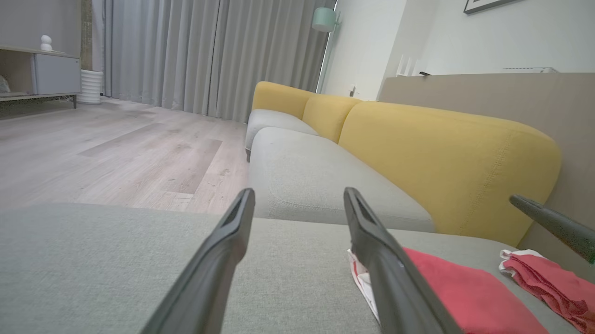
Would you say the garment @ (456, 292) or the surface at (455, 21) is farther from the camera? Answer: the surface at (455, 21)
How far is the surface at (324, 16) from me, looking through this camera? Answer: 2715 millimeters
Give me the range from the camera to the surface at (544, 268). Answer: 365 millimeters
